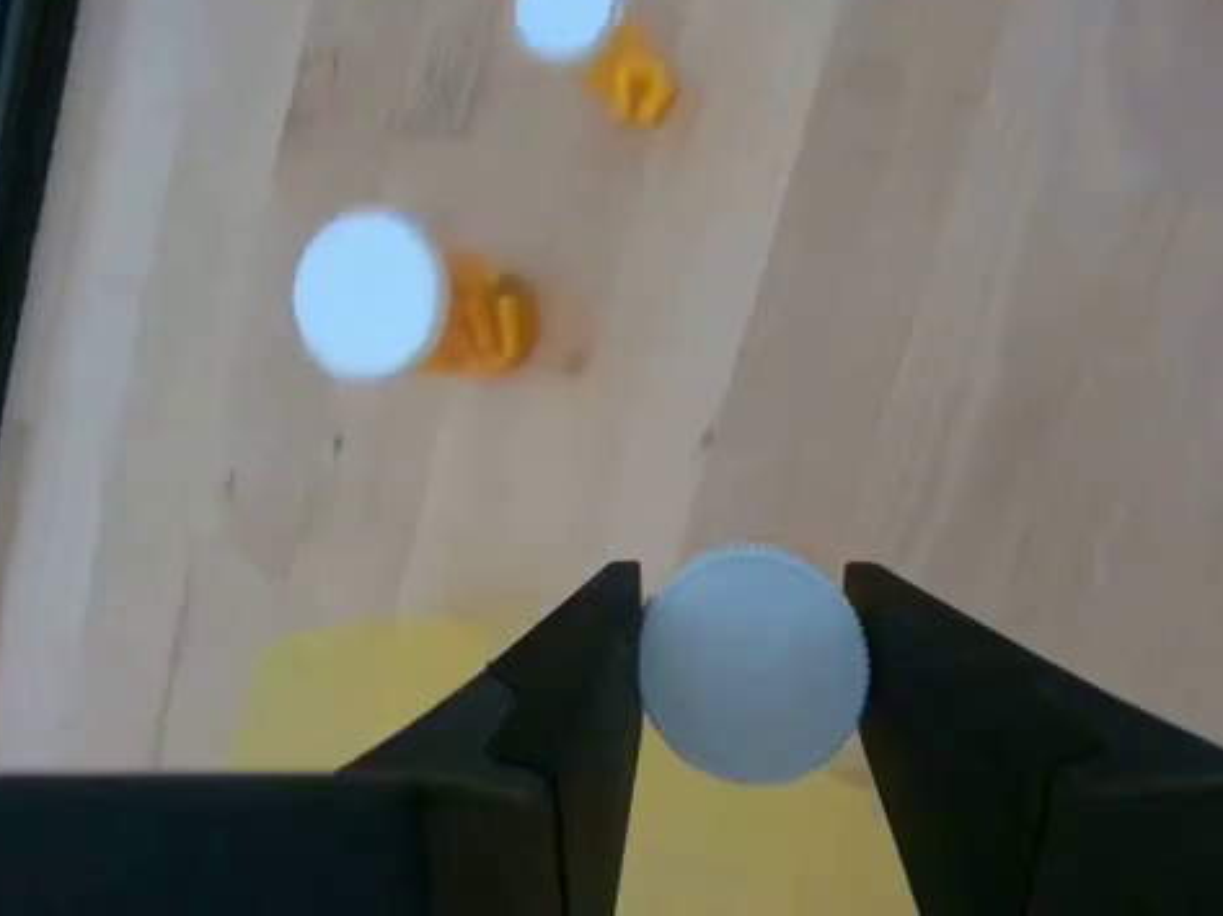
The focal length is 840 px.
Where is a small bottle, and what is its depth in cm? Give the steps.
Pixel: (402, 306)
Opposite edges: (414, 221), (414, 368)
Apparent span = 368 - 221 = 147 px
Real span ≈ 3.8 cm
Distance = focal length · real span / apparent span = 840 · 3.8 / 147 = 21.7 cm
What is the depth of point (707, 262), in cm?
25.9
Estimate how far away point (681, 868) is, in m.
0.27
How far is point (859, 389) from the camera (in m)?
0.25
